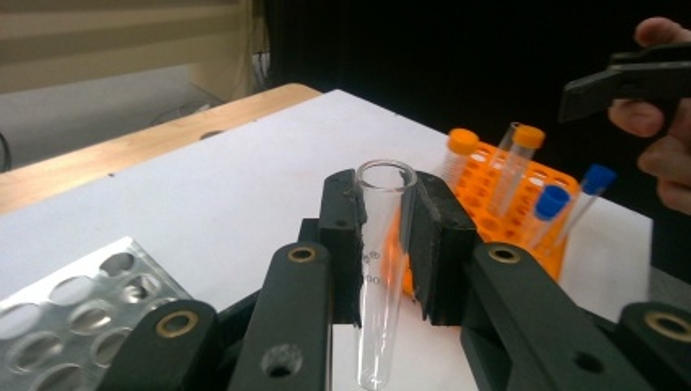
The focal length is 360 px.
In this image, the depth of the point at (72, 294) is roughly 0.182 meters.
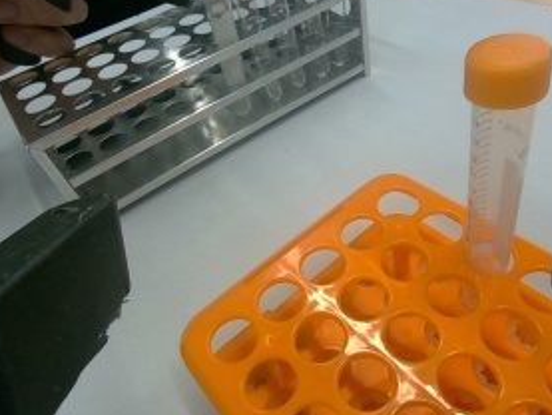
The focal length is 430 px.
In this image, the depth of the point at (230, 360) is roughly 0.164 meters.
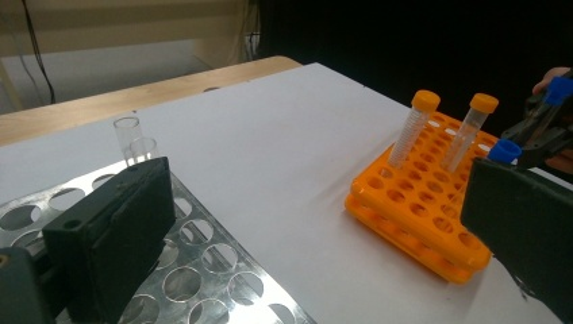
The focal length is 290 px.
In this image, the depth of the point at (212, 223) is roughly 0.185 meters.
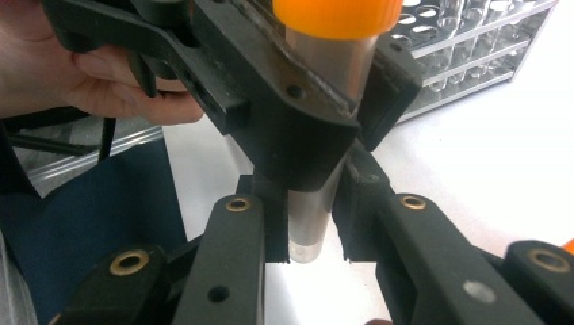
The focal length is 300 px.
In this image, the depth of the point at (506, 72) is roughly 0.262 meters.
